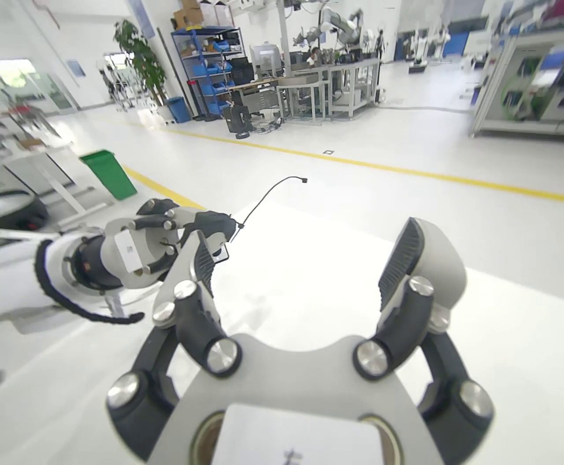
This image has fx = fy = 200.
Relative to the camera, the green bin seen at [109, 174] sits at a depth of 1976 millimeters.
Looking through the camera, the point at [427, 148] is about 2310 millimeters away.
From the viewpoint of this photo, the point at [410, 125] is 2937 millimeters away.
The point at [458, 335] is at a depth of 285 millimeters.
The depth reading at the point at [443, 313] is 75 millimeters.
